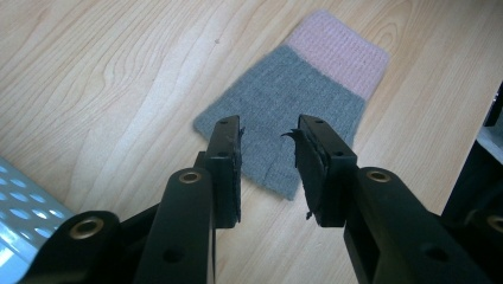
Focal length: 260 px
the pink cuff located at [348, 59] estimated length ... 3.4 in
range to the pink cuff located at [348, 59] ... 9.0 in
